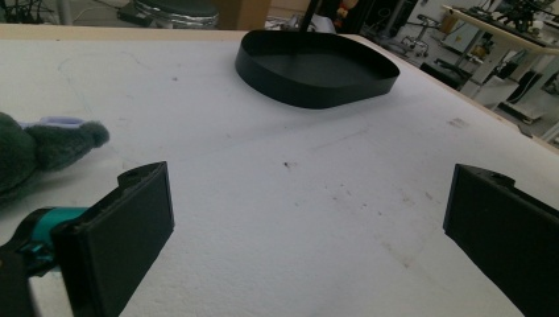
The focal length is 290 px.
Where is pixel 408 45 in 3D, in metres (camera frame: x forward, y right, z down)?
(3.223, 1.453, -1.279)

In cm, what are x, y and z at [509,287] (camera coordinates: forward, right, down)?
(6.8, 5.5, 3.1)

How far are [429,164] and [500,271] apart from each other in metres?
0.28

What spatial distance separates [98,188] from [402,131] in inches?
13.42

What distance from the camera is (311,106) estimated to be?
0.34 meters

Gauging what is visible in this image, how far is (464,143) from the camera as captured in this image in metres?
0.41

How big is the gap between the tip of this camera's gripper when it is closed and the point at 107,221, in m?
0.07

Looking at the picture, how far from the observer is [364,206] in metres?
0.24

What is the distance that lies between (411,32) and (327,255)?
3819mm

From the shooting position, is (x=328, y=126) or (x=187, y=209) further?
(x=328, y=126)

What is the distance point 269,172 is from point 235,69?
7.21 inches

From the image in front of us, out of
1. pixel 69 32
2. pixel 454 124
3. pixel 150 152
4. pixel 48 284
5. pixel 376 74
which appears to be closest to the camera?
pixel 48 284

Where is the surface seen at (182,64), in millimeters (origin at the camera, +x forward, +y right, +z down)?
(334, -114, -111)

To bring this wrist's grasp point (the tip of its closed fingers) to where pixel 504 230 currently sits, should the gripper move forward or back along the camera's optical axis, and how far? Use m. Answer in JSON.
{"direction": "back", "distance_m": 0.044}

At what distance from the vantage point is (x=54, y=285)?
0.13m

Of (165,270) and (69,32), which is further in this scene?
(69,32)

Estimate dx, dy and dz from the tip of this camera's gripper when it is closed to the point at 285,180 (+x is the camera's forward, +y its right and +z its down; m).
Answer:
(0.123, -0.005, 0.010)

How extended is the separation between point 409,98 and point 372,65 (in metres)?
0.09

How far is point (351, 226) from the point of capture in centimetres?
22.0

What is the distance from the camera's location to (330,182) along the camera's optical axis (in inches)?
9.87

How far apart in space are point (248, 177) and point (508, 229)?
0.18m

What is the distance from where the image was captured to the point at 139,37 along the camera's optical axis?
354 millimetres

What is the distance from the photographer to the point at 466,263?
8.90 inches

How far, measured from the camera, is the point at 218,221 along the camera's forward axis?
188 millimetres

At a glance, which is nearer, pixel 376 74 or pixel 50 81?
pixel 50 81

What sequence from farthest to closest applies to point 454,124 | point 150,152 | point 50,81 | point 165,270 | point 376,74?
1. point 376,74
2. point 454,124
3. point 50,81
4. point 150,152
5. point 165,270

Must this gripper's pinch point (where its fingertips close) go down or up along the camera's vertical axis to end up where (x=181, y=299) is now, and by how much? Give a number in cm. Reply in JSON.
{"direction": "down", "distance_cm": 6.5}
